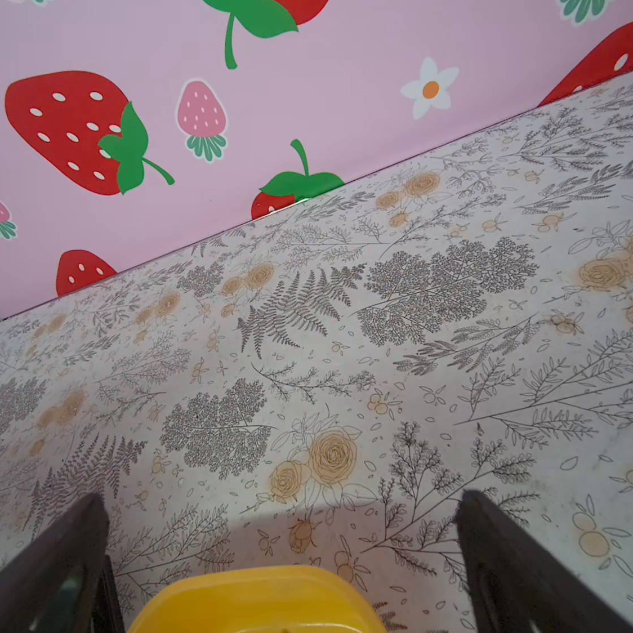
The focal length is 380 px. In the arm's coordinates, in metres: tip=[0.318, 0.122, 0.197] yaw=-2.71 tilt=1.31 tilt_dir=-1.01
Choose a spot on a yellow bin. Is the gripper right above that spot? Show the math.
Yellow bin: pixel (250, 607)
Where the gripper would land: (428, 627)
Error right in the picture ≈ -0.100 m
Error up in the picture ≈ 0.013 m
Picture right, in the arm's axes = (cos(yaw), sin(yaw)) = (cos(-2.71), sin(-2.71)) = (-0.908, -0.418)
Picture up, in the arm's axes = (-sin(yaw), cos(yaw)) = (0.418, -0.908)
Move = error right · picture right + error up · picture up = -0.100 · (-0.908, -0.418) + 0.013 · (0.418, -0.908) = (0.096, 0.030) m
Goal = tip + move = (0.318, 0.122) + (0.096, 0.030) = (0.414, 0.152) m
Distance to move = √(0.096² + 0.030²) = 0.101 m
Lined up (within 0.02 m)? 0.101 ≥ 0.02, so no
